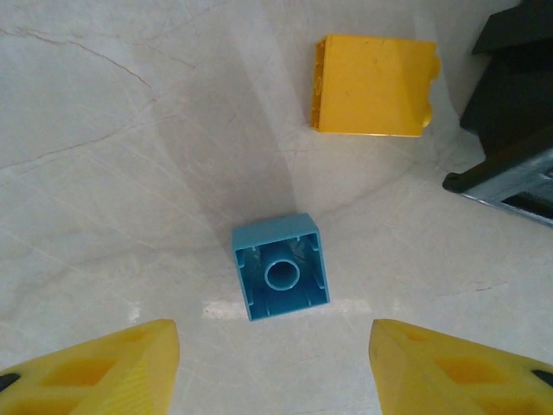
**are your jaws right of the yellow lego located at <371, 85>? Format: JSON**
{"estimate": false}

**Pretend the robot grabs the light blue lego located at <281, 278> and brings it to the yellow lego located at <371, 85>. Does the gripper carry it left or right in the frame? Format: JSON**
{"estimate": "right"}

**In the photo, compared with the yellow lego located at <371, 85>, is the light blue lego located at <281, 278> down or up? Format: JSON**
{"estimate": "down"}

